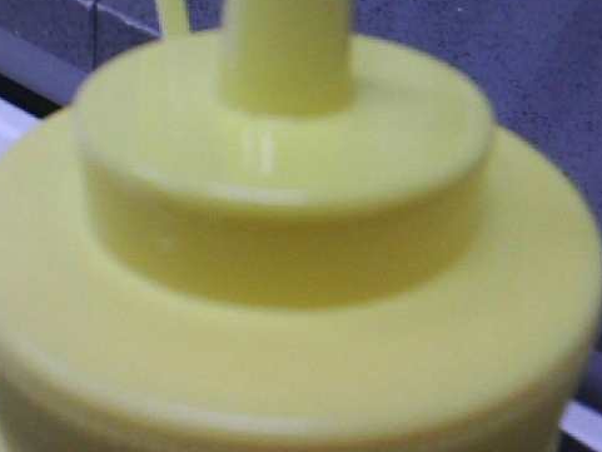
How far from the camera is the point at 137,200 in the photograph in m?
0.06

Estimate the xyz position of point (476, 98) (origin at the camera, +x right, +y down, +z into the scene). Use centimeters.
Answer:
(2.2, -1.6, 7.8)

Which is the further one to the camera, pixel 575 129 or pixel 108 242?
pixel 575 129

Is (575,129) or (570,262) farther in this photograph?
(575,129)

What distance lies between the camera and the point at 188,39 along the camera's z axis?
7.8cm

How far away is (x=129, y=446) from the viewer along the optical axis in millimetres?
53

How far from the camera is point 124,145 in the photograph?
2.43 inches

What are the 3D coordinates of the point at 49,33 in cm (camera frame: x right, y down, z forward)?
(-13.0, -9.9, 31.1)

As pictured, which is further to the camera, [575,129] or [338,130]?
[575,129]

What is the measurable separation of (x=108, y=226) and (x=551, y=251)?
4.9cm

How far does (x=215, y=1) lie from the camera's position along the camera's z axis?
0.32 meters

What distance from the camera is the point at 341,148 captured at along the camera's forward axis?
2.52 inches

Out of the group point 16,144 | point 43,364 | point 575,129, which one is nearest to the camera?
point 43,364

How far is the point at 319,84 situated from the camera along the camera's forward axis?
0.216 ft

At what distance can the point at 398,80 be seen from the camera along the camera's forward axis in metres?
0.08

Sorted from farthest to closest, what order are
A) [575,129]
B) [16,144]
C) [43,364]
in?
1. [575,129]
2. [16,144]
3. [43,364]

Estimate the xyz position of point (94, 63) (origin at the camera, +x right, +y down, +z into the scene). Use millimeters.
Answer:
(-107, -84, 312)

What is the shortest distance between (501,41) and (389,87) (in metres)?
0.33

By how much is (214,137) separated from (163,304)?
0.059 feet

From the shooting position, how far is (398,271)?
6.2cm
